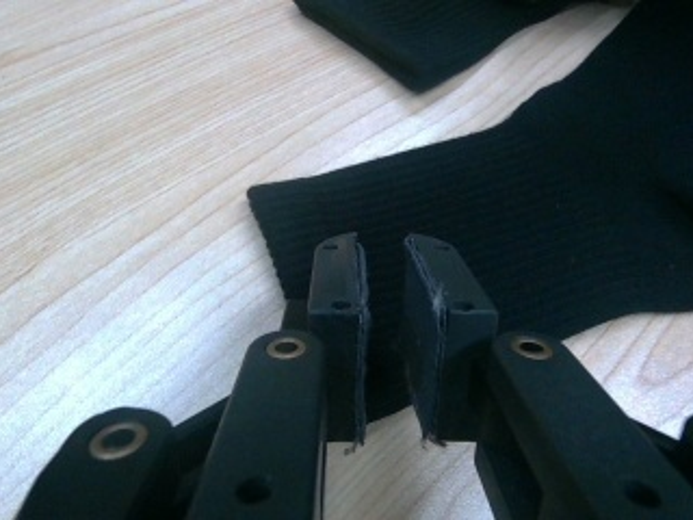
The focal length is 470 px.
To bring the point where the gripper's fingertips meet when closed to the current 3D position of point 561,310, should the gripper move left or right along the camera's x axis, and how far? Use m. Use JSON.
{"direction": "right", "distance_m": 0.048}

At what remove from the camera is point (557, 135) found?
0.160 metres

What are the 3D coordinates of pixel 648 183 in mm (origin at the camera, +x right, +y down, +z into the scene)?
(98, -25, 153)

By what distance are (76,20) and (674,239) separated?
0.231 metres

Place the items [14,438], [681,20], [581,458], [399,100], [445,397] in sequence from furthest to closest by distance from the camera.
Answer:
[681,20] > [399,100] > [14,438] > [445,397] > [581,458]

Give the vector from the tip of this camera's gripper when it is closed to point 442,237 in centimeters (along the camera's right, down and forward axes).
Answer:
(1.9, -0.8, 2.2)

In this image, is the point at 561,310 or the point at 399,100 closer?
the point at 561,310

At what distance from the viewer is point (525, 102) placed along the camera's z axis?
6.73 inches

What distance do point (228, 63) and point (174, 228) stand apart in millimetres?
73

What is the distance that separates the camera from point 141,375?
123mm

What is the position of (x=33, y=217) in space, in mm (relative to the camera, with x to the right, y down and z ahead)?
(-98, -13, 144)

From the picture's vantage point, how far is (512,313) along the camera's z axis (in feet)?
0.390

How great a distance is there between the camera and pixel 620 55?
18.4cm

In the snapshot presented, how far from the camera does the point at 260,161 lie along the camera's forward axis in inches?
6.14

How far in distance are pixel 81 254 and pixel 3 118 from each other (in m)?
0.068

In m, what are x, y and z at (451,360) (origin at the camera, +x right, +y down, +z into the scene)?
(0.016, 0.015, 0.072)

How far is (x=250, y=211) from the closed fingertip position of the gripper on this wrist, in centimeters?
5.5

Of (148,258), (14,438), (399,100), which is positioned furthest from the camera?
(399,100)

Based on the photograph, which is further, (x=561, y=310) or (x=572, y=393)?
(x=561, y=310)

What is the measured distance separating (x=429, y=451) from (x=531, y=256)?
0.192ft

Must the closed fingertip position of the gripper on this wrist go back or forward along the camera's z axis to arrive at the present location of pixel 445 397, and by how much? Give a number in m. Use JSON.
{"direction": "back", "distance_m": 0.038}

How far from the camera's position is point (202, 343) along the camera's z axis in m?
0.127

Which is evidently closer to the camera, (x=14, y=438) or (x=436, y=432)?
(x=436, y=432)

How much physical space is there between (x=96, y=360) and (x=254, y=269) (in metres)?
0.049

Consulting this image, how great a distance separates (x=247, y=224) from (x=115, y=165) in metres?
0.051

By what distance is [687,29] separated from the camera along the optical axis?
19.1 centimetres

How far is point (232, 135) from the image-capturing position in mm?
161
